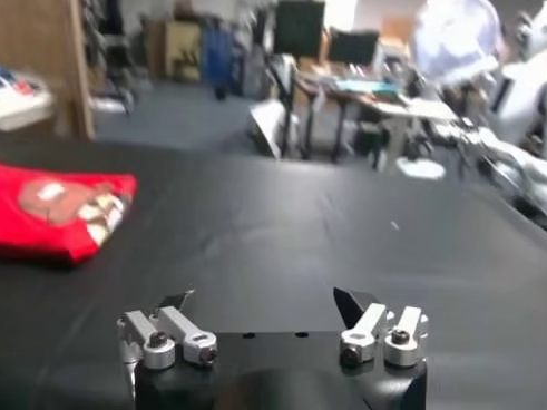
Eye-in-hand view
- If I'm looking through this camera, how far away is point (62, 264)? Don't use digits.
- Forty centimetres
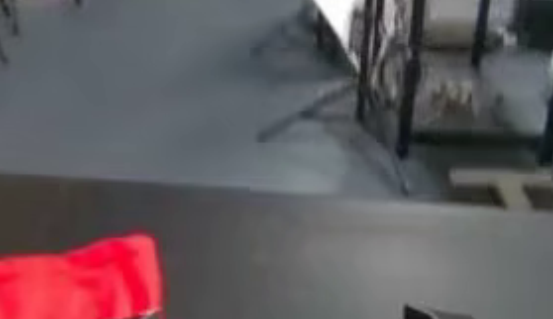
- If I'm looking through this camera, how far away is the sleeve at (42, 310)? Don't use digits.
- Thirty-five centimetres
